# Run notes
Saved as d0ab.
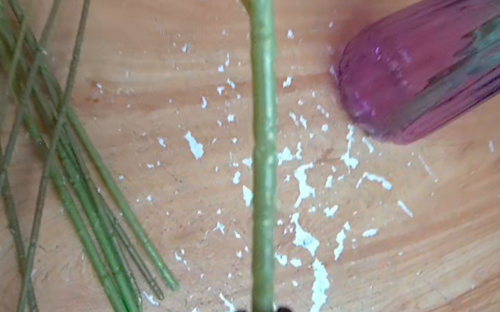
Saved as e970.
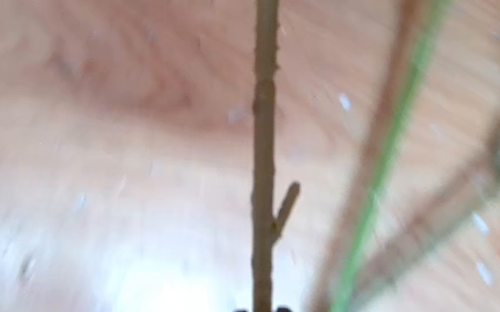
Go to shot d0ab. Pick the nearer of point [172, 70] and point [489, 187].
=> point [172, 70]
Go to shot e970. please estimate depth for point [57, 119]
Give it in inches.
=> 4.9
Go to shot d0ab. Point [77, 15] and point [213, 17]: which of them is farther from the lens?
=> point [213, 17]
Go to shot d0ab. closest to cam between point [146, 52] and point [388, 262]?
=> point [146, 52]
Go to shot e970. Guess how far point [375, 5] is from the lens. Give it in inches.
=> 4.9
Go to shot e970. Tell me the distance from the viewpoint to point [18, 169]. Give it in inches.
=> 5.0
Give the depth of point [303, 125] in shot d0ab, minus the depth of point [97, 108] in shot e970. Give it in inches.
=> 9.9
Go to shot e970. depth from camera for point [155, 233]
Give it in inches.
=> 5.4
